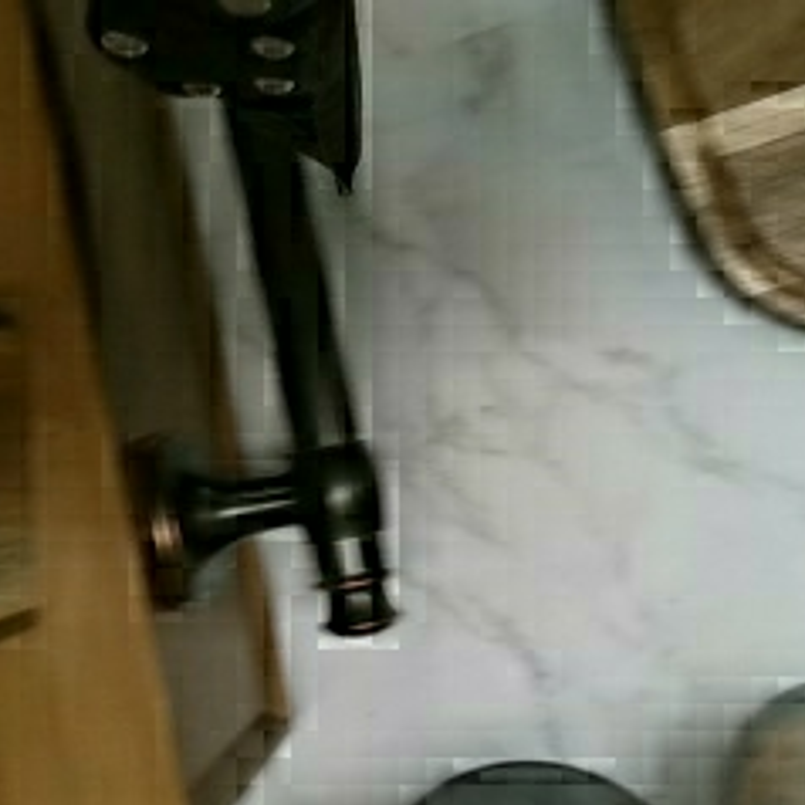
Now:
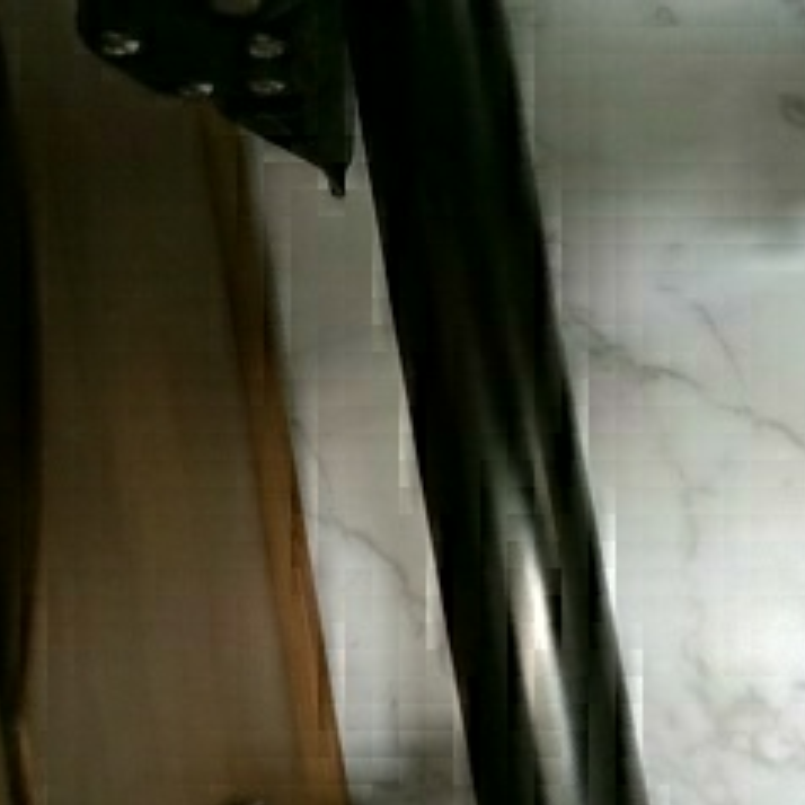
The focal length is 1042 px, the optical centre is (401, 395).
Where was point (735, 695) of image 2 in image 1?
[446, 415]
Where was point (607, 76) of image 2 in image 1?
[378, 84]
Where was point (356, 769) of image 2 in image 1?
[248, 464]
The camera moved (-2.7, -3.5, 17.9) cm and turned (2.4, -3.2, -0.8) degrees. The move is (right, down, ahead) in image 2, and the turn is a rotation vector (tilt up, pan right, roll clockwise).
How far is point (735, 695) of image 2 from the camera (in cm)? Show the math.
Same point in image 1: (446, 415)
Lens distortion: small
With the camera's turn undone = (446, 415) rotated by (-2.4, 3.2, 0.8) degrees = (504, 460)
Shift in y = 460 - 695 = -235 px
Pixels from centre = 460 - 395 = 65 px
Depth = (focal length * move down - pixels from centre * move ahead) / shift = (1042 * (-3.5) - 65 * 17.9) / (-235) = (-3647 - 1163.5) / (-235) = -4810.5 / (-235) = 20.5 cm
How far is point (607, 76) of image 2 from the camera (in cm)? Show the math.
Same point in image 1: (378, 84)
Lens distortion: small
With the camera's turn undone = (378, 84) rotated by (-2.4, 3.2, 0.8) degrees = (440, 131)
Shift in x = 440 - 607 = -167 px
Pixels from centre = 440 - 401 = 39 px
Depth = (focal length * move right - pixels from centre * move ahead) / shift = (1042 * (-2.7) - 39 * 17.9) / (-167) = (-2813.4 - 698.1) / (-167) = -3511.5 / (-167) = 21.0 cm
